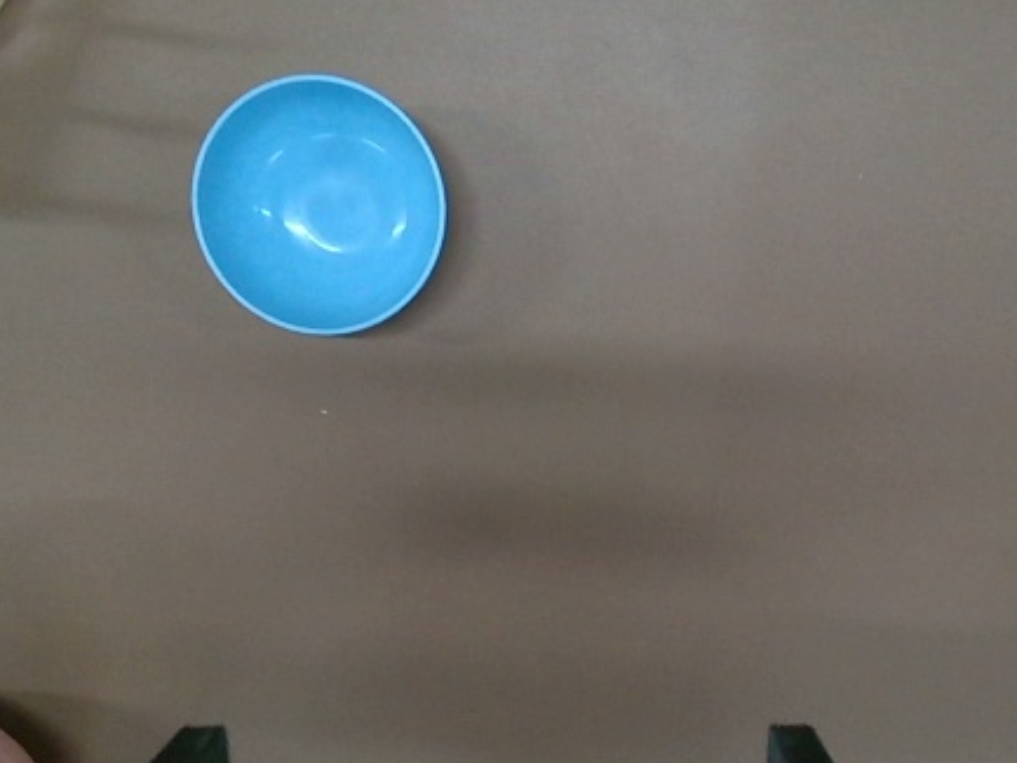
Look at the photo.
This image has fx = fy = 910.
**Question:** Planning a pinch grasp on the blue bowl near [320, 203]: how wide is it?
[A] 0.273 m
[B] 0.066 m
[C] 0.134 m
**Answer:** [C] 0.134 m

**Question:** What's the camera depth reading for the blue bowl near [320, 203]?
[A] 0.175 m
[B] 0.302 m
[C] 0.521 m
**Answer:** [C] 0.521 m

